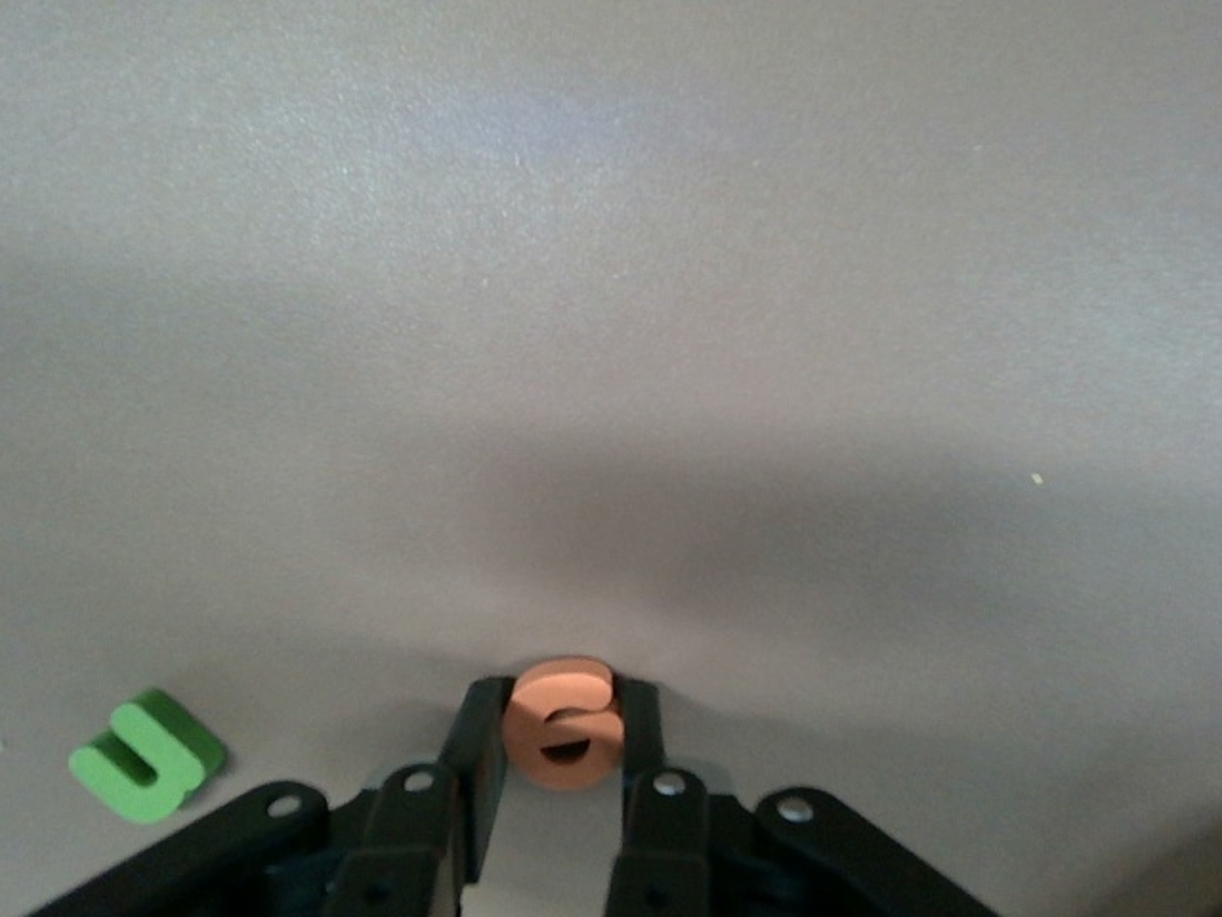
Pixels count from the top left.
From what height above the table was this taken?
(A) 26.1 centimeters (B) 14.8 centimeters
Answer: B
